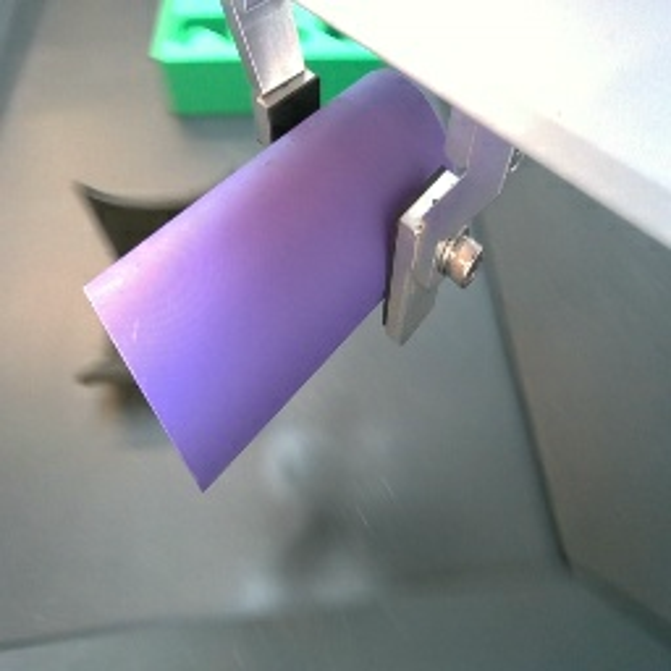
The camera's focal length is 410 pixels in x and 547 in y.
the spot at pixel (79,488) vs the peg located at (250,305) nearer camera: the peg located at (250,305)
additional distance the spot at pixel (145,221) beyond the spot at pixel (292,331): 9in
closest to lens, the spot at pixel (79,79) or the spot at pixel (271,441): the spot at pixel (271,441)
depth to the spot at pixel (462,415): 12in
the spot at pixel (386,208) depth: 5in
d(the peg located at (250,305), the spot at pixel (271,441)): 9in
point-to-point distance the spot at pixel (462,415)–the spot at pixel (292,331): 9in
